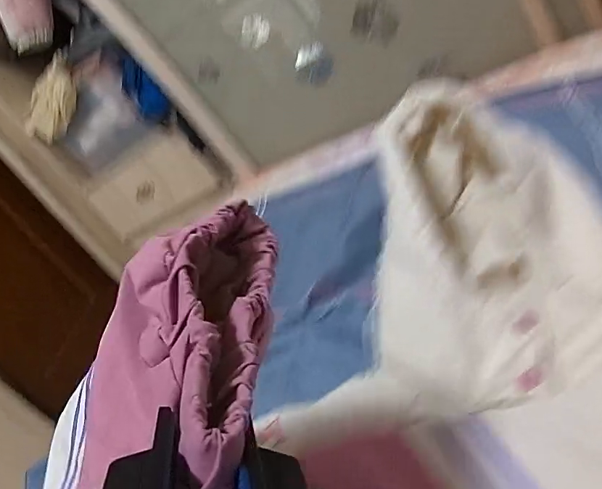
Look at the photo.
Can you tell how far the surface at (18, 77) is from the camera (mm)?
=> 1204
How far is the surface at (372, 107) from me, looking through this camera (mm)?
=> 961
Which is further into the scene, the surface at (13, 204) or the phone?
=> not in the image
